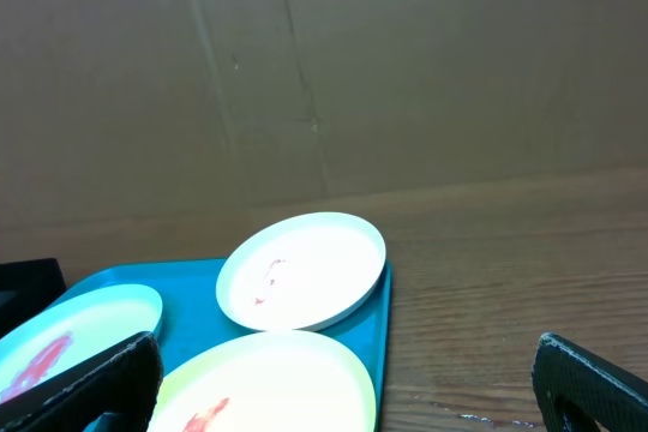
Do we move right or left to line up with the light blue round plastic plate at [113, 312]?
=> Left.
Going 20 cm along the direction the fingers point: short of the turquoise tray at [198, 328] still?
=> Yep.
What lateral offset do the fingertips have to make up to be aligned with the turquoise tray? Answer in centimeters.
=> Left by 15.4 cm.
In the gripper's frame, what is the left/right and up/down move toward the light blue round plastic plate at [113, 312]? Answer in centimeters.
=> Left by 27.0 cm, down by 21.7 cm.
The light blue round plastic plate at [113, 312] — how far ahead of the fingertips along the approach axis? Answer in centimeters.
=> 28.4 cm.
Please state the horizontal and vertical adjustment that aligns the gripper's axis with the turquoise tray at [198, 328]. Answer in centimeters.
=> Left by 15.4 cm, down by 20.2 cm.
